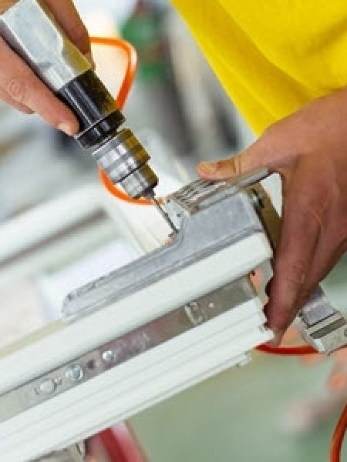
- distance from camera to the drill bit: 0.739m
- true distance the drill bit at (162, 212) to the spot at (339, 394): 0.164m
- farther from lens, the spot at (174, 353) or the spot at (326, 52): the spot at (326, 52)
- depth reading for the spot at (40, 98): 0.741m
- the spot at (339, 394) camera distance: 0.819m
